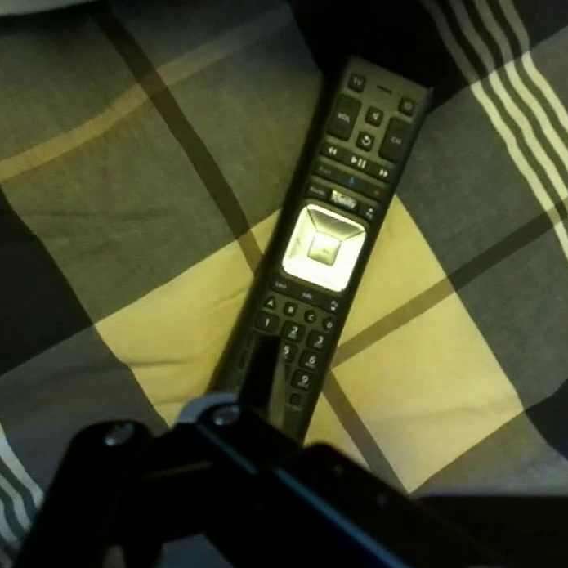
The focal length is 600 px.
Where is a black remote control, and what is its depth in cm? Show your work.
Pixel: (337, 203)
Edge pixels: (275, 229), (365, 262)
Size in pixels = √((365 − 275)² + (262 − 229)²) = 96 px
Real size ≈ 4.5 cm
Distance = focal length × real size ÷ size in pixels = 600 × 4.5 ÷ 96 = 28.1 cm
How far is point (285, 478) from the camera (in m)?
0.09
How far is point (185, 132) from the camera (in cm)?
27.5
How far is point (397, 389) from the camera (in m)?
0.30
